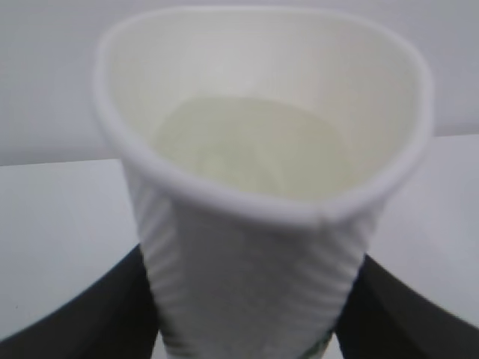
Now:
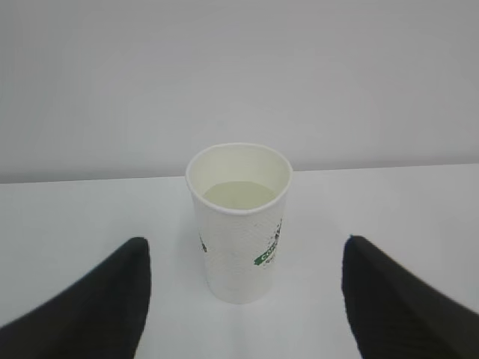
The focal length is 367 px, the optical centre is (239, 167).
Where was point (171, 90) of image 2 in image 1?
[80, 25]
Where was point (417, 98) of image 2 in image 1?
[452, 37]
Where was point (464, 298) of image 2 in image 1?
out of view
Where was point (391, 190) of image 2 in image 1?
[416, 171]
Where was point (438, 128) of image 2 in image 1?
[474, 82]
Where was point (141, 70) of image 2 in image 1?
out of view
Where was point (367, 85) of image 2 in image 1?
[384, 16]
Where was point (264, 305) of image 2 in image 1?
out of view
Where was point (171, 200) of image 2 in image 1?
[90, 197]
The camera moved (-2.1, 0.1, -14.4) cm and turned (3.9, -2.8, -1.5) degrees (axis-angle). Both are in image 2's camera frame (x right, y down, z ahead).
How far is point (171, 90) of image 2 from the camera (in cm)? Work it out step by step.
Match in image 1: (80, 25)
Lens distortion: small
With the camera's turn undone = (80, 25) rotated by (-3.9, 2.8, 1.5) degrees = (108, 52)
Disparity in x = 108 − 171 = -63 px
Pixels from centre = 108 − 239 = -131 px
Depth = (focal length × move right − pixels from centre × move ahead) ÷ disparity = (367 × (-2.1) − (-131) × (-14.4)) ÷ (-63) = (-770.7 − 1886.4) ÷ (-63) = -2657.1 ÷ (-63) = 42.2 cm
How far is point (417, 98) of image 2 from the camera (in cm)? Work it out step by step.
Match in image 1: (452, 37)
Lens distortion: small
With the camera's turn undone = (452, 37) rotated by (-3.9, 2.8, 1.5) degrees = (475, 67)
Disparity in x = 475 − 417 = 58 px
Pixels from centre = 475 − 239 = 236 px
Depth = (focal length × move right − pixels from centre × move ahead) ÷ disparity = (367 × (-2.1) − 236 × (-14.4)) ÷ 58 = (-770.7 − (-3398.4)) ÷ 58 = 2627.7 ÷ 58 = 45.3 cm
